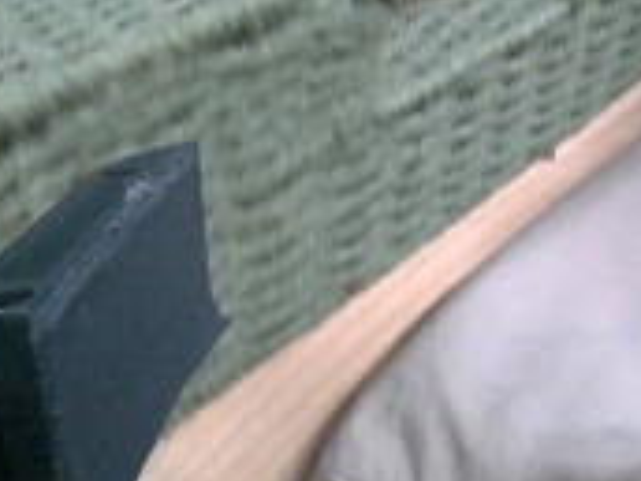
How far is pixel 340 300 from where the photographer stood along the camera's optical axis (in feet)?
0.820

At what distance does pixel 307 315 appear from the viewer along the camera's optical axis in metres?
0.241

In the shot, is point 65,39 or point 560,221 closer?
point 560,221

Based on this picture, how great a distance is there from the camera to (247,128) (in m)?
0.175

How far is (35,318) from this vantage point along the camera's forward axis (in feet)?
0.224

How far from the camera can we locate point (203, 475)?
0.221 m

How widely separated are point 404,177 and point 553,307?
6.0 cm

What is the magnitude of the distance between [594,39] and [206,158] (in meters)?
0.162

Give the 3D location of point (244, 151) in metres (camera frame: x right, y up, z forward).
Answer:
(-0.016, 0.020, 0.179)

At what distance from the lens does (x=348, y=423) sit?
0.204 metres

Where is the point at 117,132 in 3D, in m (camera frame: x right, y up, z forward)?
(-0.036, 0.020, 0.151)

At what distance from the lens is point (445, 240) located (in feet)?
0.896

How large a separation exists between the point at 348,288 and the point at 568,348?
68mm

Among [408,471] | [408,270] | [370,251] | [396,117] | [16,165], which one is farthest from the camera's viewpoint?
[408,270]

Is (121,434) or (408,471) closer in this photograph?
(121,434)

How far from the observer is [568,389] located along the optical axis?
20.4 cm

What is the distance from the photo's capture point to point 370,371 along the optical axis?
0.243 metres

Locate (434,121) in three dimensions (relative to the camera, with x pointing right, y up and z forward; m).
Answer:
(0.032, 0.034, 0.226)

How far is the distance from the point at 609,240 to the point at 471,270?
5.2 centimetres

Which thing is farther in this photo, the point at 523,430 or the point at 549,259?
the point at 549,259

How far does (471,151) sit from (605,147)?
0.082 meters

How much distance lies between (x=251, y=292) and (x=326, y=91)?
0.058 metres

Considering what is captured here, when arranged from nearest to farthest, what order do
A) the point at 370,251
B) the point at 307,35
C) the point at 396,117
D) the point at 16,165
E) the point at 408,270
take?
the point at 16,165 < the point at 307,35 < the point at 396,117 < the point at 370,251 < the point at 408,270
